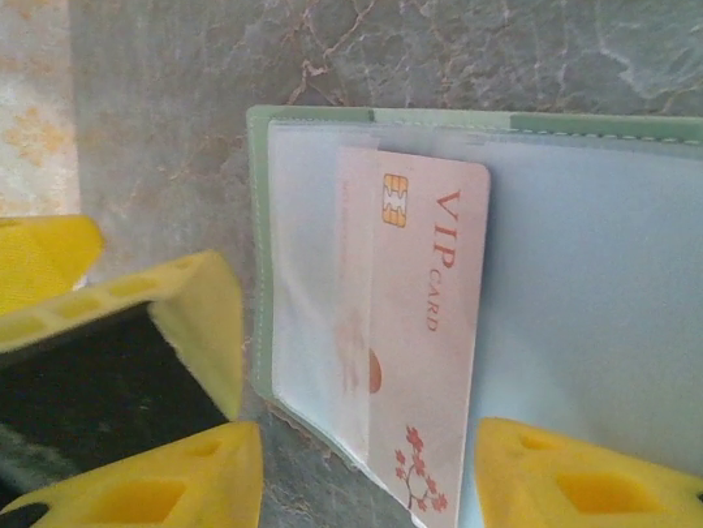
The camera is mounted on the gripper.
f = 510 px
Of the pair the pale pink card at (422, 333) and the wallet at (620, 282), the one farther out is the pale pink card.
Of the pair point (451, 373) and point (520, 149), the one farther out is point (451, 373).
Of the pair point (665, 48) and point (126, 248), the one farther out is point (126, 248).
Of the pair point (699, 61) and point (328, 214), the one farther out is point (328, 214).
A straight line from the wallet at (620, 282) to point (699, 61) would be 35 millimeters long.
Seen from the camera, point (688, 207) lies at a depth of 72 millimeters.
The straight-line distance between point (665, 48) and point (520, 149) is 27 millimeters.
